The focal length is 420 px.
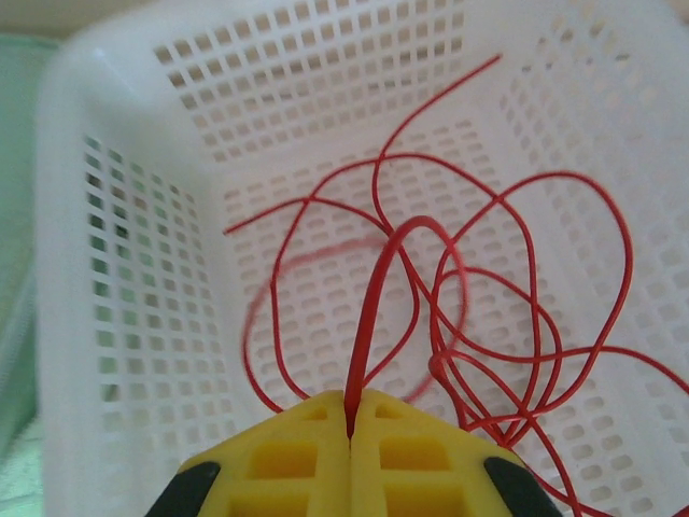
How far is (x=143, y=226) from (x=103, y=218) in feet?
0.088

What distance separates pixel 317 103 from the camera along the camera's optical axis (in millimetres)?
256

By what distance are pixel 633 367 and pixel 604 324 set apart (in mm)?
24

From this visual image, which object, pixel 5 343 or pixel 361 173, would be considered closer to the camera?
pixel 5 343

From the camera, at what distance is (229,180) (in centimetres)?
26.8

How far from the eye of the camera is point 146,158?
21.7 cm

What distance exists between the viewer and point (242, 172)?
0.883ft

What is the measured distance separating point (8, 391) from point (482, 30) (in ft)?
0.946

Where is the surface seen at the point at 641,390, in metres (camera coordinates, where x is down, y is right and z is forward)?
(0.065, 0.145, 0.205)

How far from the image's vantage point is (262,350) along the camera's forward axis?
23.6cm

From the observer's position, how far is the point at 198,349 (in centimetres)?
20.5

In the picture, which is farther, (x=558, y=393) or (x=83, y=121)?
(x=558, y=393)

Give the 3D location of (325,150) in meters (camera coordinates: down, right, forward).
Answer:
(-0.069, -0.012, 0.270)

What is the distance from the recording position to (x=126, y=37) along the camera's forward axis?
7.70 inches

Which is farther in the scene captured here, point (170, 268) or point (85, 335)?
point (170, 268)

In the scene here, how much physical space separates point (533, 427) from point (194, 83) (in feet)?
0.813

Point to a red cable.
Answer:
(377, 312)

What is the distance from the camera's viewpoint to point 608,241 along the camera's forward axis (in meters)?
0.208
